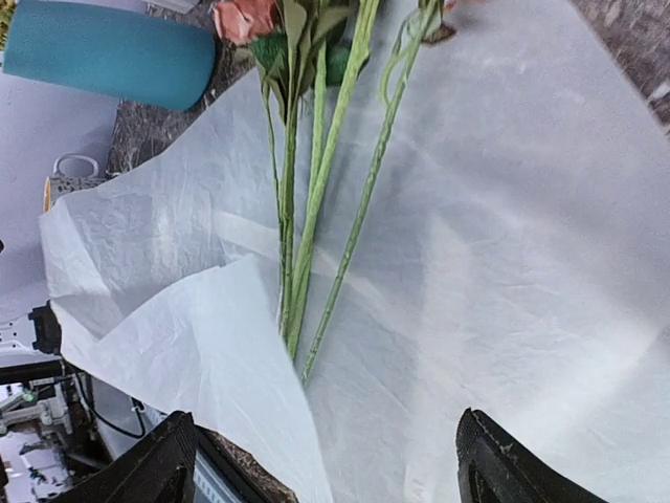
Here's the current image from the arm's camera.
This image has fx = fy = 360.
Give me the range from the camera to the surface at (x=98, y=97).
approximately 552 millimetres

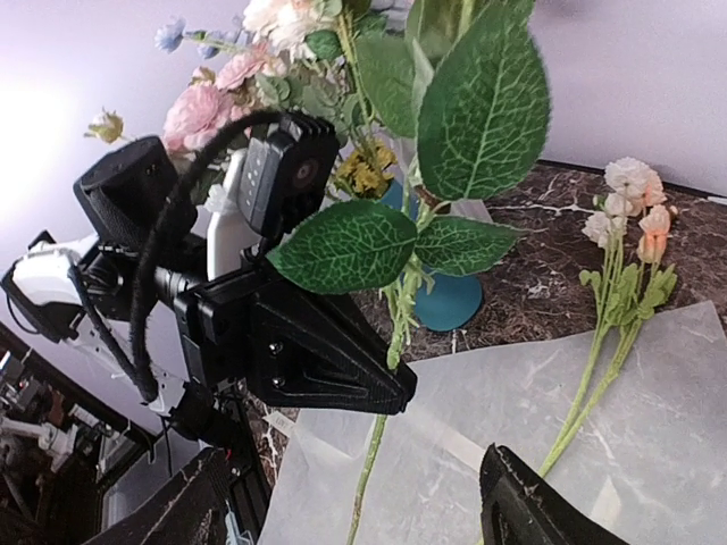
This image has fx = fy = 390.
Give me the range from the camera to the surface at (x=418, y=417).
approximately 446 millimetres

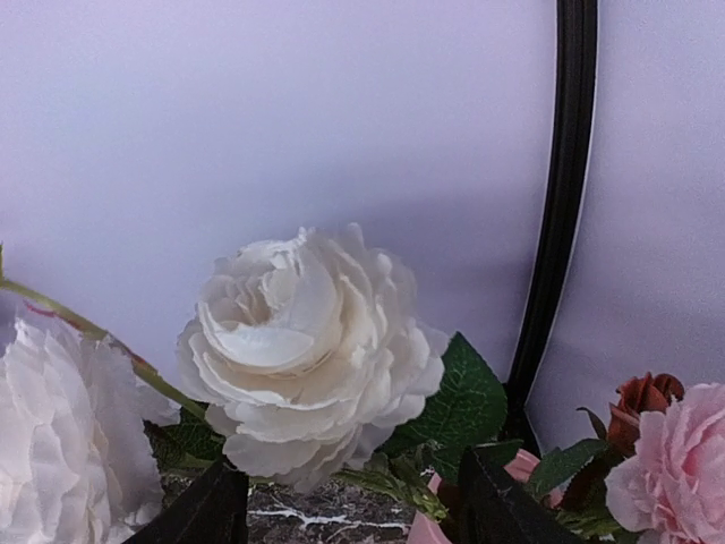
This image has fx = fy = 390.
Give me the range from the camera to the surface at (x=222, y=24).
approximately 273 millimetres

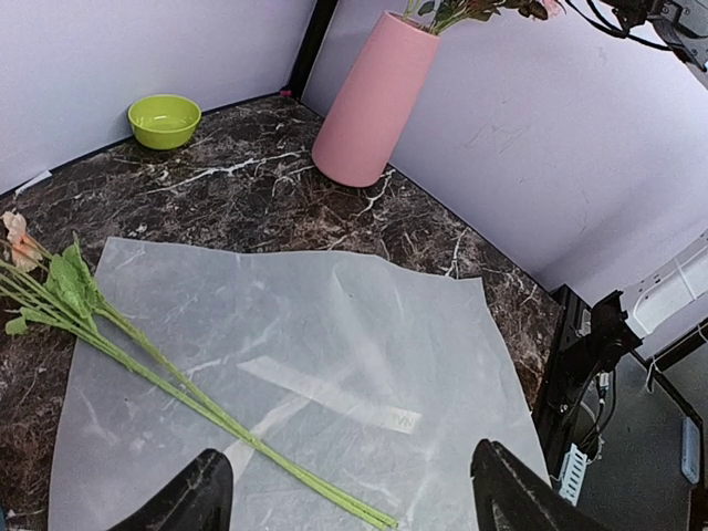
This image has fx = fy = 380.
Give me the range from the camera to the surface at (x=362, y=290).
approximately 452 millimetres

